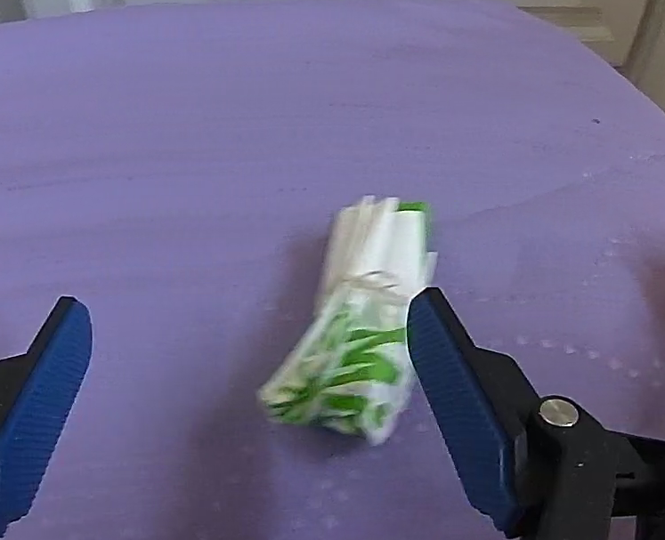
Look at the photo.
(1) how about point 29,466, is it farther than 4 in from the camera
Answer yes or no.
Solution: no
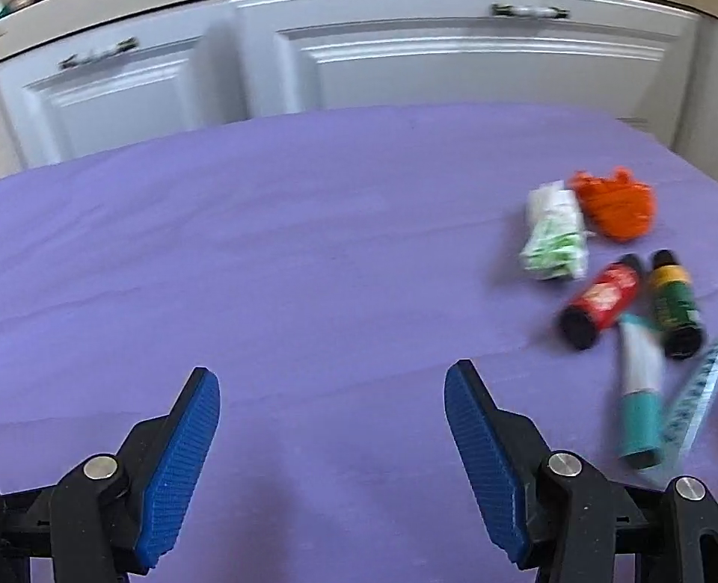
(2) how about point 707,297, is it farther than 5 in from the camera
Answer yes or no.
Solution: yes
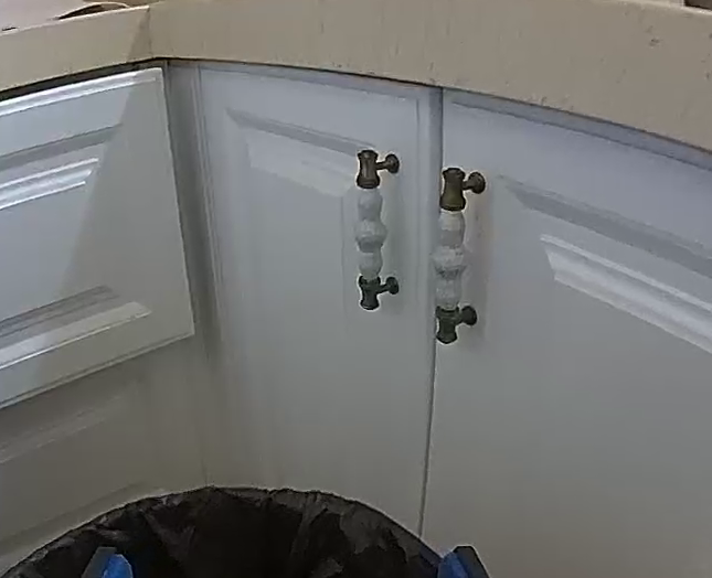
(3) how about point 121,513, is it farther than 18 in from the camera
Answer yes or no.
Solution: no
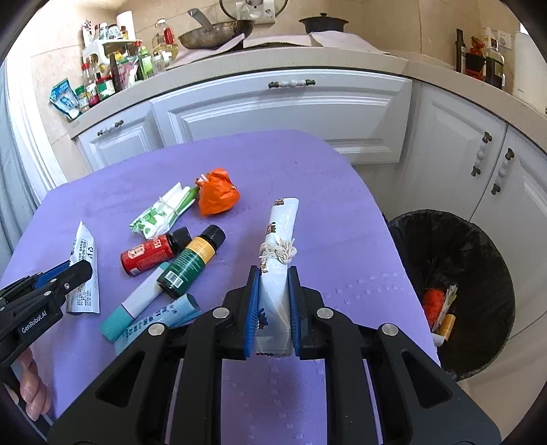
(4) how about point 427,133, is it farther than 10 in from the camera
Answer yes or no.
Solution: yes
